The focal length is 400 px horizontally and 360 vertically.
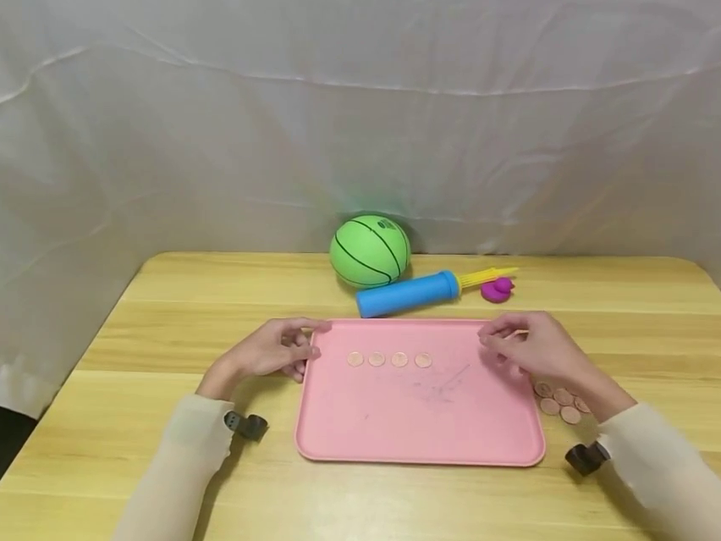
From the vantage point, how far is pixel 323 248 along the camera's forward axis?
0.763 metres

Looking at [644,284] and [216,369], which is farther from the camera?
[644,284]

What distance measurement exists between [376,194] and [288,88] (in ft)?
0.727

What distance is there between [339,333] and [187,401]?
0.794 ft

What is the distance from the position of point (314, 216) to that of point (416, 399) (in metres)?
0.364

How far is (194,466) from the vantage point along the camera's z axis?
1.478 feet

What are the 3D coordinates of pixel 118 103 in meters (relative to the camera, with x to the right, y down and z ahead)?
(-0.302, -0.229, 0.504)

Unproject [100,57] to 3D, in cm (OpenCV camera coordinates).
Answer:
(-30.1, -27.3, 46.7)

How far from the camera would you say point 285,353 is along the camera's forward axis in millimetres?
549

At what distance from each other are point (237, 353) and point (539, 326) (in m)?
0.380

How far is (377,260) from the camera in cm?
61.7

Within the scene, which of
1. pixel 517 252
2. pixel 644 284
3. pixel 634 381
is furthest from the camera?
pixel 517 252

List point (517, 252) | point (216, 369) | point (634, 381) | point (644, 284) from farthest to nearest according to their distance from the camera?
point (517, 252) → point (644, 284) → point (634, 381) → point (216, 369)

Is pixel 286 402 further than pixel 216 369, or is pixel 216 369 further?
pixel 286 402

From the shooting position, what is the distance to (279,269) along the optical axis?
0.742 metres

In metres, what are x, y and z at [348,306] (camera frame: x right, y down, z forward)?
(-0.020, 0.066, 0.674)

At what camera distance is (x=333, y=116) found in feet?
1.684

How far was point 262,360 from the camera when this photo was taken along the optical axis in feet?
1.727

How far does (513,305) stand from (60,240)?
2.289 feet

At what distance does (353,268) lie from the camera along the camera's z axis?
0.627m

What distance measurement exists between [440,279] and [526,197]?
0.190m

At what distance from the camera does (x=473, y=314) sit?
0.657 meters
